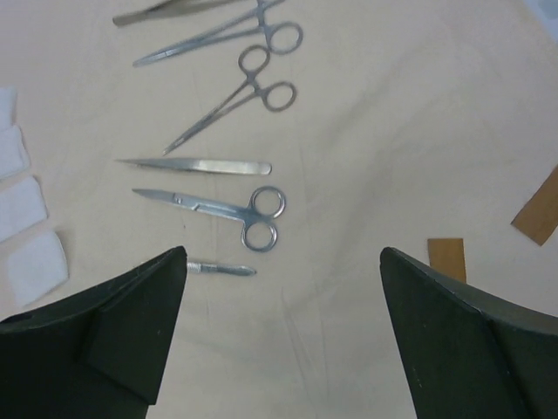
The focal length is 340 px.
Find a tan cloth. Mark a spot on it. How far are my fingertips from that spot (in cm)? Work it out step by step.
Where the fingertips would meet: pixel (282, 256), depth ≈ 14.9 cm
Tan cloth: pixel (417, 134), depth ≈ 26.0 cm
Ahead = object depth - fingertip depth = 26.0 - 14.9 = 11.1 cm
Right of the fingertips ≈ 10.1 cm
Down from the fingertips ≈ -7.9 cm
Distance = √(ahead² + right² + down²) = √(11.1² + 10.1² + (-7.9)²) = 17.0 cm
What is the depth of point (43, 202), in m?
0.315
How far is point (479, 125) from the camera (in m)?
0.252
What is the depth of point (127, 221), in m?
0.296
